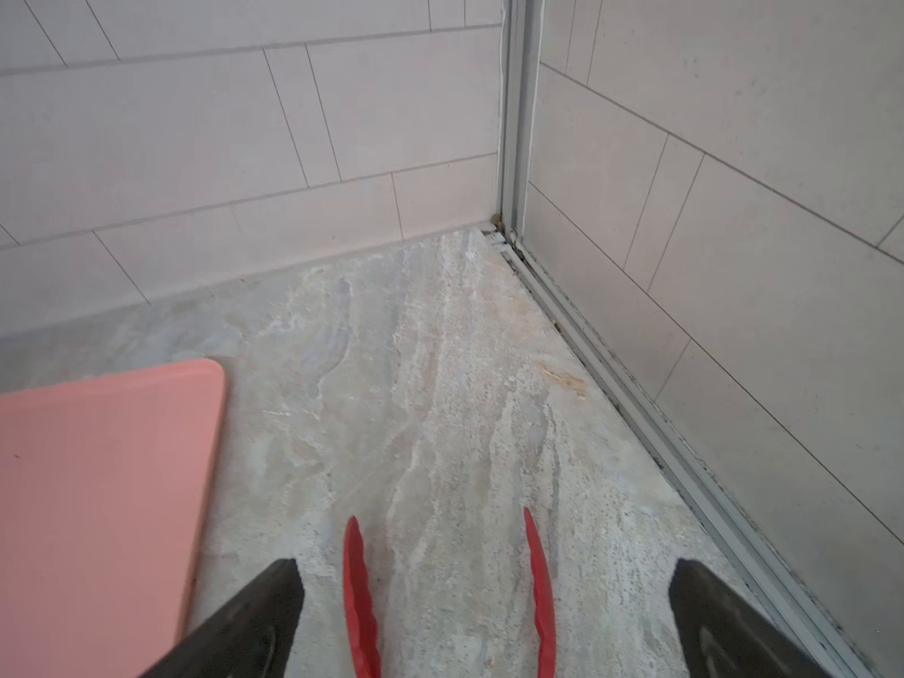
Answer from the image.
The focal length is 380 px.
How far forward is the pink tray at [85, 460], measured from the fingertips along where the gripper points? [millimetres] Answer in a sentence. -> The remaining forward travel before the fingers are even with the pink tray at [85, 460] is 169 millimetres.
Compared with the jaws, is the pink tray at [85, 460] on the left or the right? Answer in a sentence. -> With respect to the fingers, the pink tray at [85, 460] is located on the left.
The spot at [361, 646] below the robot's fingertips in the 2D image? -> Yes.
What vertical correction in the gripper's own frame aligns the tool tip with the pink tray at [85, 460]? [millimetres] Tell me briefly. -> The gripper should go 110 millimetres down.
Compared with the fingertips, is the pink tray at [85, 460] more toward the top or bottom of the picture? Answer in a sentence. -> The pink tray at [85, 460] is closer to the top edge than the fingertips.
